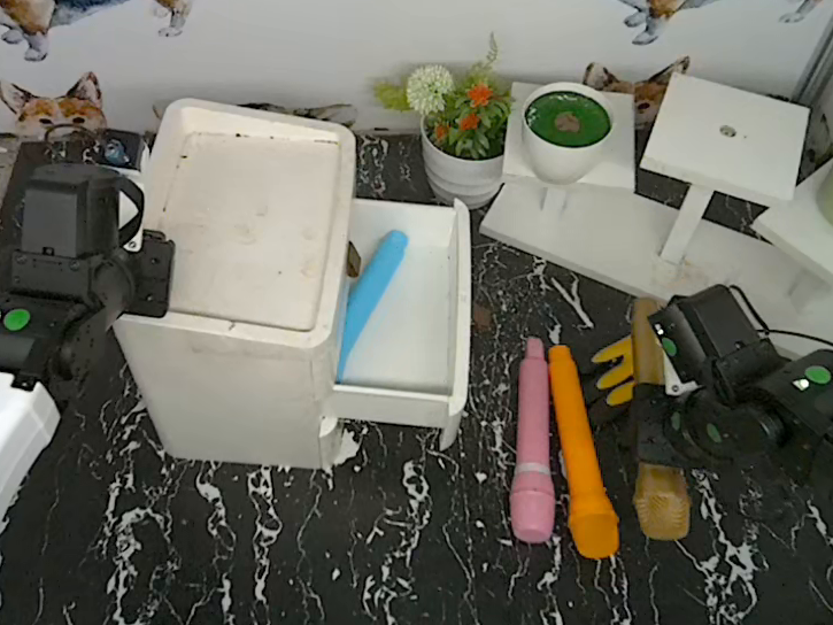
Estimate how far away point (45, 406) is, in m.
0.51
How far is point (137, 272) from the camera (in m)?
0.68
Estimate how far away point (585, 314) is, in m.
1.05
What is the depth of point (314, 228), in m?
0.82
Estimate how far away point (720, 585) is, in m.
0.84
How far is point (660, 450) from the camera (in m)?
0.72
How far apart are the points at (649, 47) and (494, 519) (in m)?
0.67
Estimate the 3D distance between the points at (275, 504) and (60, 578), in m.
0.22
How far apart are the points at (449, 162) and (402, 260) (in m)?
0.15
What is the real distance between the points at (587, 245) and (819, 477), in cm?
56.5
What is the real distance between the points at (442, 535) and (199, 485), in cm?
26.1
